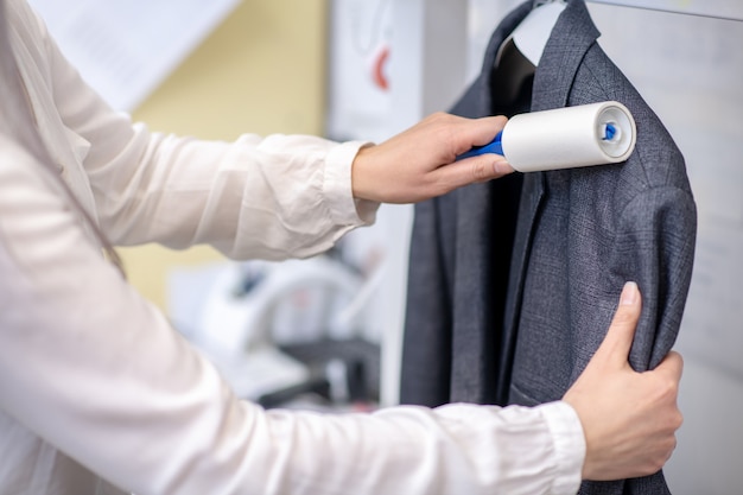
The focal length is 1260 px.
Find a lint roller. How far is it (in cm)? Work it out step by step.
Pixel: (564, 137)
Opposite edges: (457, 158), (635, 129)
Size in the image = √((635 - 457)² + (158 - 129)²) = 180 px
Physical size ≈ 13.9 cm
Distance from the camera = focal length × physical size / size in the image = 1260 × 13.9 / 180 = 97.3 cm
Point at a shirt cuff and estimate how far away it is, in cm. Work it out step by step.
Pixel: (343, 188)
Opposite edges: (337, 145), (354, 224)
Size in the image = √((354 - 337)² + (224 - 145)²) = 81 px
Physical size ≈ 7.6 cm
Distance from the camera = focal length × physical size / size in the image = 1260 × 7.6 / 81 = 118.2 cm
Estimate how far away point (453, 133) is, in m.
1.096
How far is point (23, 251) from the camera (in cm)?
84.3
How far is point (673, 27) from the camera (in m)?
1.228
